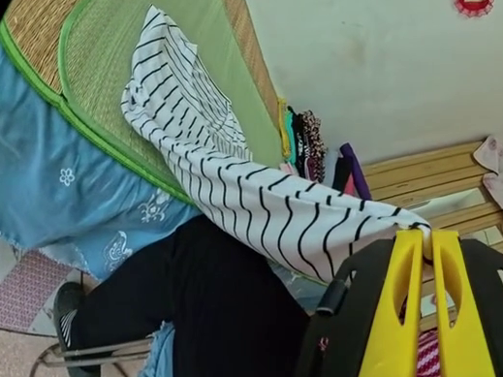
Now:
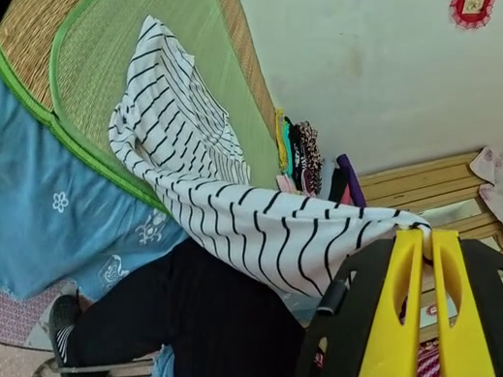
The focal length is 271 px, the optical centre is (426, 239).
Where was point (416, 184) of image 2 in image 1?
[419, 173]
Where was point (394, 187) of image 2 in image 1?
[398, 176]
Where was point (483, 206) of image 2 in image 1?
[486, 196]
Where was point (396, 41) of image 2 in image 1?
[399, 29]
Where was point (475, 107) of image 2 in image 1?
[478, 95]
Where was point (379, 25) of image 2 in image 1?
[381, 14]
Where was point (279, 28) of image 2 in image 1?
[281, 18]
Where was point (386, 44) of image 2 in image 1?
[388, 32]
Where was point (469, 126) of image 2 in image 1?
[473, 115]
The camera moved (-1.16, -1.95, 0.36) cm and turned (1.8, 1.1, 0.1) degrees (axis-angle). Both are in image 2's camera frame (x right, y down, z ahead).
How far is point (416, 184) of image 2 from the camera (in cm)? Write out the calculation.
Match in image 1: (419, 173)
Lens distortion: small
Corrected for the turn = (419, 173) rotated by (-1.8, -1.1, -0.1) degrees = (414, 182)
Shift in x = 414 − 416 = -2 px, too small to triangulate
Estimated depth ≈ 212.8 cm
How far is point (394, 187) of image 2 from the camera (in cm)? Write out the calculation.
Match in image 1: (398, 176)
Lens distortion: small
Corrected for the turn = (398, 176) rotated by (-1.8, -1.1, -0.1) degrees = (393, 185)
Shift in y = 185 − 187 = -2 px, too small to triangulate
Estimated depth ≈ 209.3 cm
